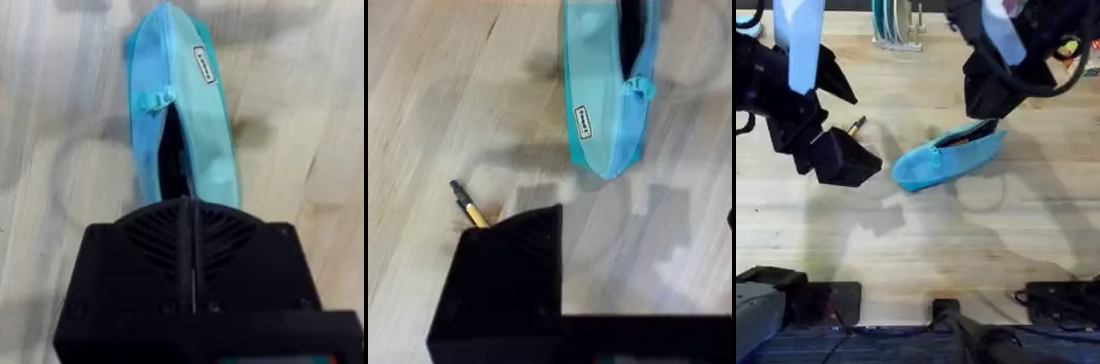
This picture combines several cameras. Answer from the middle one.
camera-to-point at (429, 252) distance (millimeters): 413
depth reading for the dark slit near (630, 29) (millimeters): 322
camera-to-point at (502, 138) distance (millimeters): 414
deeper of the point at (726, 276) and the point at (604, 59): point at (726, 276)
